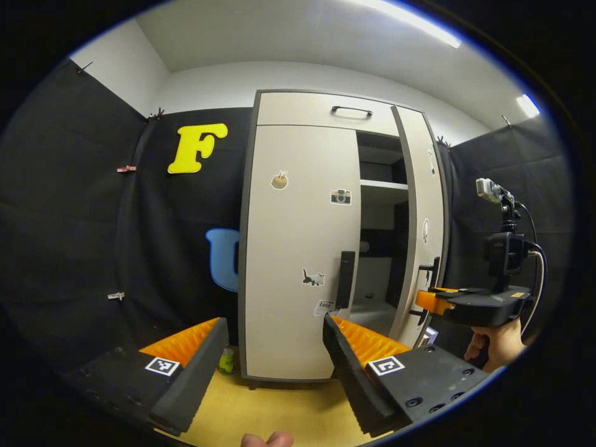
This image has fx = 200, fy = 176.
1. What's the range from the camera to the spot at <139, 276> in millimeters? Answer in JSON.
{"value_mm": 725}
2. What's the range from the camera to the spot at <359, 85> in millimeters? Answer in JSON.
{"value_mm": 1051}
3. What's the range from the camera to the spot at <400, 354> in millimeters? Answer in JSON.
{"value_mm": 71}
